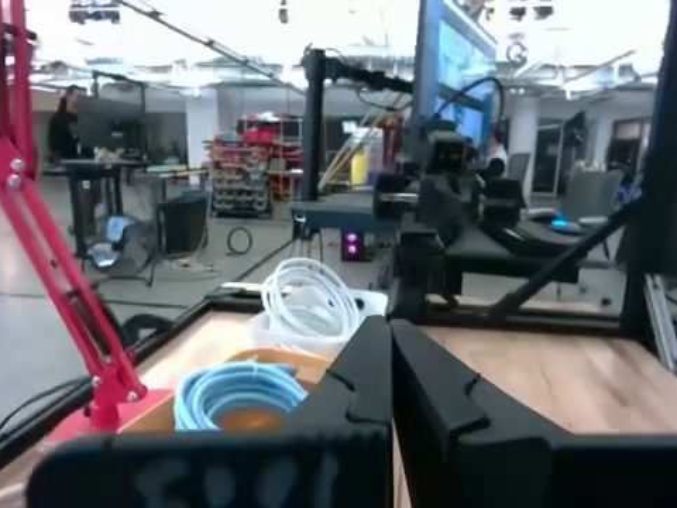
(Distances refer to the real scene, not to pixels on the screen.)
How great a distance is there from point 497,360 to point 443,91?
1.270 feet

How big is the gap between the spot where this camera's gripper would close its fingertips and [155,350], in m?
0.49

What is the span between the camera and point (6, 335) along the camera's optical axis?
228.1 centimetres

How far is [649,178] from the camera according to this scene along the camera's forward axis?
0.50 metres

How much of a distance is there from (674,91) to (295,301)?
0.48m

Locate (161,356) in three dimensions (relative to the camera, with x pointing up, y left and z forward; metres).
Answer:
(-0.116, 0.200, 0.521)

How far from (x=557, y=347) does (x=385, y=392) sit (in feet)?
1.67

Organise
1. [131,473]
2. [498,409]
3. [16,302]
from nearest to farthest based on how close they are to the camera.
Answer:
1. [131,473]
2. [498,409]
3. [16,302]

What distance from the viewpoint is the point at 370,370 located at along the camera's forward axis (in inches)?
3.03

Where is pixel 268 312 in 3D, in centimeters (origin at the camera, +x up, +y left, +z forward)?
(-6.4, 7.6, 50.2)

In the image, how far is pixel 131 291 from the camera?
2.73 meters

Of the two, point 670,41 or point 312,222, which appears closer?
point 670,41

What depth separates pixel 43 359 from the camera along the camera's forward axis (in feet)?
6.81

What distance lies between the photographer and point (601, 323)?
543 millimetres

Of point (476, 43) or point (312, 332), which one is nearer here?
point (312, 332)

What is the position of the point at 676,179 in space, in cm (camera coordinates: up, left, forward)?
(8.2, -37.6, 49.3)

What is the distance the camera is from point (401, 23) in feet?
9.57

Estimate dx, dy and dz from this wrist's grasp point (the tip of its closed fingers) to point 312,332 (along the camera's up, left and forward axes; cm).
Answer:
(-6.2, 4.1, 37.3)

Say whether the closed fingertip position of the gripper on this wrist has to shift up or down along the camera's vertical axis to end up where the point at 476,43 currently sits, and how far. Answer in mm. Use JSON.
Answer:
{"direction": "up", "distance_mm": 374}

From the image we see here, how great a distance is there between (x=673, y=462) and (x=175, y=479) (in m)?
0.04

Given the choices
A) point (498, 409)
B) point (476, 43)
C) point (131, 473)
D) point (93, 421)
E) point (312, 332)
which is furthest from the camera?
point (476, 43)

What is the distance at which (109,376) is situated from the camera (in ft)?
1.38

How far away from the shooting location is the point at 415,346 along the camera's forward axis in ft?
0.29

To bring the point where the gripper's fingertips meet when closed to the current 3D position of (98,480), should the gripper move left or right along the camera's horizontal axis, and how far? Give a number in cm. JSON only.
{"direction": "left", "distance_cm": 3.3}

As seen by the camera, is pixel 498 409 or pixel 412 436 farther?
pixel 412 436

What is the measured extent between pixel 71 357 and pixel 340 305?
202.8 centimetres

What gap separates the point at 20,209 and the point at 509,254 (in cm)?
59.9
